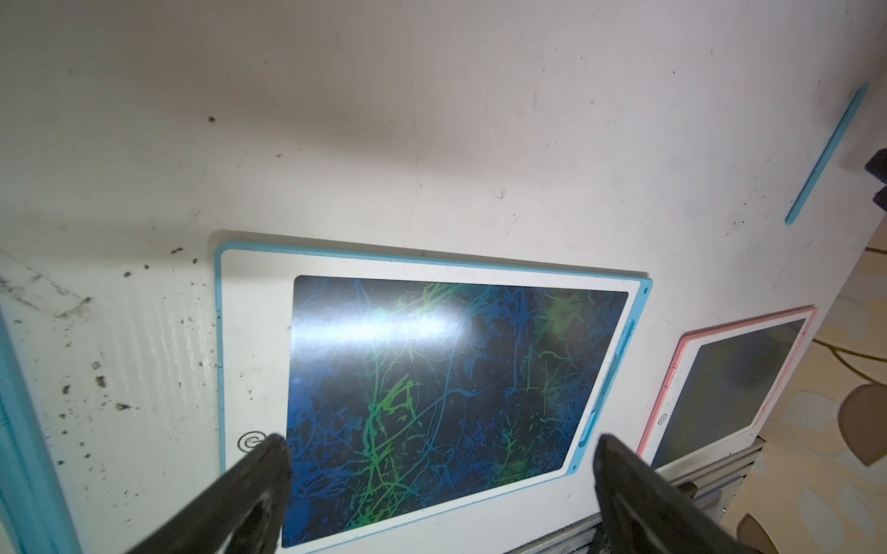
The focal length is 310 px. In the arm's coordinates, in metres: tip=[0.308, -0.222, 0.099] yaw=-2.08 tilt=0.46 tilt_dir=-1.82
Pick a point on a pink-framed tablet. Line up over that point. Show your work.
Pink-framed tablet: pixel (734, 362)
Where the gripper would land: (374, 324)
Error right in the image ≈ 0.417 m
Error up in the image ≈ -0.137 m
Image right, in the arm's axes = (cos(yaw), sin(yaw)) = (cos(-2.08), sin(-2.08)) = (-0.487, -0.873)
Image up, in the arm's axes = (-sin(yaw), cos(yaw)) = (0.873, -0.487)
Move = error right × image right + error up × image up = 0.417 × (-0.487, -0.873) + (-0.137) × (0.873, -0.487) = (-0.323, -0.297) m
Goal = tip + move = (0.308, -0.222) + (-0.323, -0.297) = (-0.015, -0.519) m
Length of the move = √((-0.323)² + (-0.297)²) = 0.439 m
Lined up already (within 0.02 m)? 0.439 ≥ 0.02, so no
